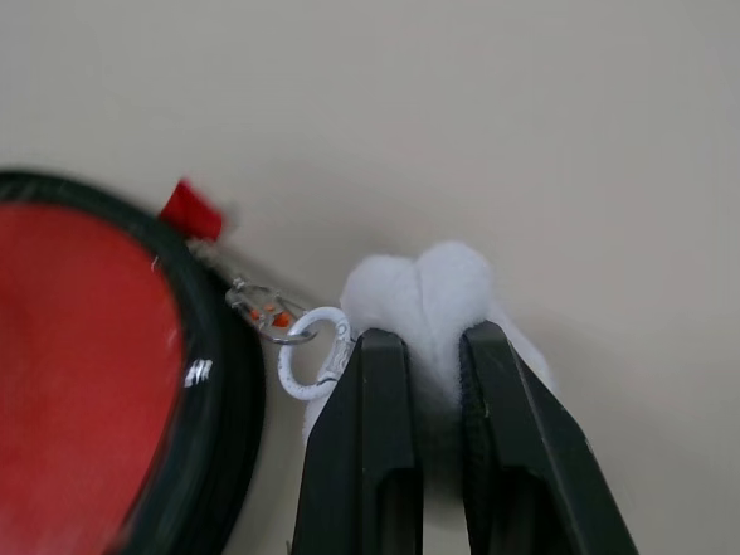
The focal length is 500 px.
The camera sees the surface at (77, 305) at a depth of 17 cm.
The distance from the camera to the white fluffy ball at (414, 295) is 9 cm.
The depth of the surface at (244, 285) is 17 cm.
Looking through the camera, the surface at (281, 477) is about 16 cm away.
In this image, the depth of the surface at (40, 174) is roughly 18 cm.
The estimated depth of the surface at (556, 456) from the camera is 6 cm.
From the viewpoint of this photo, the surface at (453, 492) is 8 cm away.
